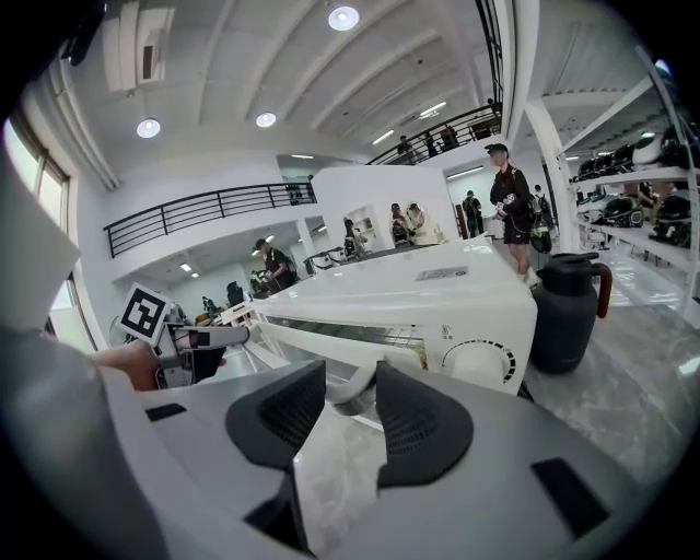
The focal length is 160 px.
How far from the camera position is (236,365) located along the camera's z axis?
6.719 ft

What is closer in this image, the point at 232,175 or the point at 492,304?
the point at 492,304

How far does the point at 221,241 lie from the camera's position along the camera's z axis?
359.2 centimetres

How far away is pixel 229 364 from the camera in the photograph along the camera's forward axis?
2.12 metres

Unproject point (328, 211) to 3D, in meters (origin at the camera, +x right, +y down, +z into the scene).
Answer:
(-0.702, -2.219, 4.893)

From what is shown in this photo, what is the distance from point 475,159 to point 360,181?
9.928ft

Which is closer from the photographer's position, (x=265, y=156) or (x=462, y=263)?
(x=462, y=263)

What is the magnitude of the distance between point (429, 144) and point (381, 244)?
3490 mm

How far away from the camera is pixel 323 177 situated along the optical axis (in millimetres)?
4589

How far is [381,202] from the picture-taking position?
3.76m

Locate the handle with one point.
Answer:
(356, 393)

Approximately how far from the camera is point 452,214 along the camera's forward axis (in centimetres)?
292.1

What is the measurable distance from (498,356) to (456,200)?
580.3 centimetres

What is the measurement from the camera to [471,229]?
12.871ft

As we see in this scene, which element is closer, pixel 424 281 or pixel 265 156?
pixel 424 281

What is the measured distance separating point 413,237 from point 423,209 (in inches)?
25.94

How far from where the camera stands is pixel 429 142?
3.80 meters

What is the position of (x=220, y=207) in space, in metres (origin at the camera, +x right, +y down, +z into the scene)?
(-3.337, -1.926, 3.350)
